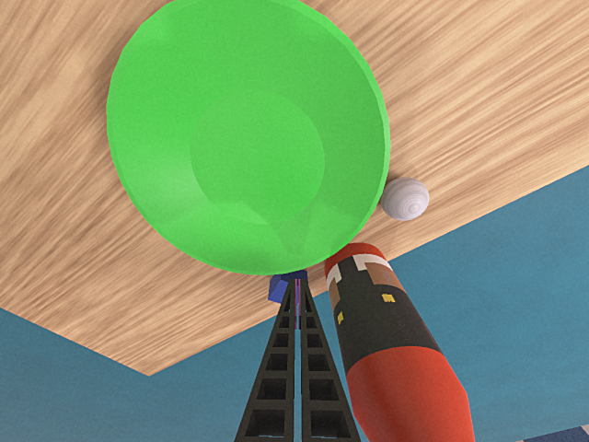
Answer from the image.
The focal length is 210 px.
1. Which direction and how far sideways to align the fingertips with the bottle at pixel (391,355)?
4 centimetres to the right.
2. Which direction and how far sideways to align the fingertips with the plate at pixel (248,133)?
3 centimetres to the left.
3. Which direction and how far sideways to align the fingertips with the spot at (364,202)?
4 centimetres to the right.
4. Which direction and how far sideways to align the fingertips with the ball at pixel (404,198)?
6 centimetres to the right.
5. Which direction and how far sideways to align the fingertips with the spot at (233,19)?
3 centimetres to the left.
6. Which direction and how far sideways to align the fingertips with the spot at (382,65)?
5 centimetres to the right.
